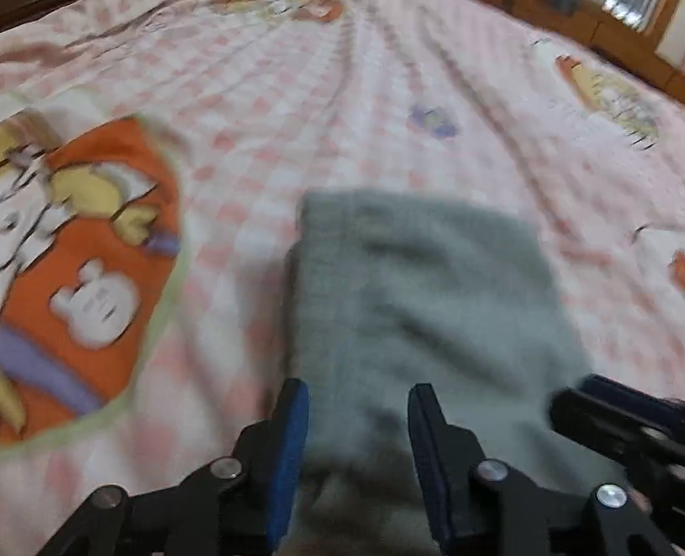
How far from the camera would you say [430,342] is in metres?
0.154

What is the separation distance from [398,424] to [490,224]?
4.65 inches

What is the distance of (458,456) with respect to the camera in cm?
8.3

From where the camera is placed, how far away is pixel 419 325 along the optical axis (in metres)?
0.154

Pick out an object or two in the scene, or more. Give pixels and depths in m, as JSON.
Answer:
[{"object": "grey pants", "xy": [424, 301], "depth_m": 0.162}, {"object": "pink checked bed sheet", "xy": [371, 59], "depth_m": 0.451}]

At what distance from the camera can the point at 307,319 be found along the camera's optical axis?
14.0cm

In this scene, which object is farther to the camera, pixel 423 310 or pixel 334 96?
pixel 334 96

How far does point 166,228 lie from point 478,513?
186 mm

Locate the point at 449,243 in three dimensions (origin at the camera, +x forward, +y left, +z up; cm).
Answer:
(17.7, -4.8, 1.6)

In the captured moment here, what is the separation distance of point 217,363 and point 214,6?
0.583 m

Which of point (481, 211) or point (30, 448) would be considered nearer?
point (30, 448)

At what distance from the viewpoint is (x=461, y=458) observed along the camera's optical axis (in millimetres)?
82

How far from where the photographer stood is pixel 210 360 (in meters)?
0.155

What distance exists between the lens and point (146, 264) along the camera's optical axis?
0.180 m

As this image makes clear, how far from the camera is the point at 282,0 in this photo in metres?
0.543

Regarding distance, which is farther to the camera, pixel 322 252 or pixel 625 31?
pixel 625 31

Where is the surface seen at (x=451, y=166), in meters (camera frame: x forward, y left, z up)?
(0.333, -0.095, 0.099)

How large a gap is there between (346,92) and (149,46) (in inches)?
8.91
